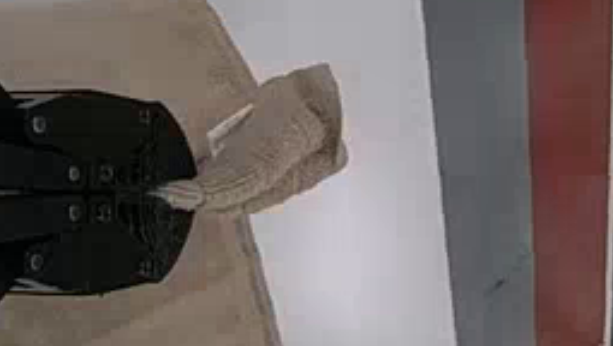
Question: Estimate depth: the surface at (171, 337). Report lengths in centimeters. Reply in plain English.
Answer: Its depth is about 37.6cm.

Question: How do the surface at (352, 99) and the surface at (580, 282) compare, which is closer to the camera? Reply in plain English.
Answer: The surface at (352, 99) is nearer the lens.

Question: What's the depth to the surface at (405, 152)? Report lengths in centimeters. Reply in plain English.
Answer: Maybe 50.6cm.

Question: Compute the depth of the surface at (275, 308) in camera coordinates. Report lengths in centimeters. Reply in plain English.
Answer: 44.0cm or so.

Question: Which lies at a shorter distance from the camera: the surface at (585, 327) or the surface at (13, 63)? Reply in plain English.
Answer: The surface at (13, 63).

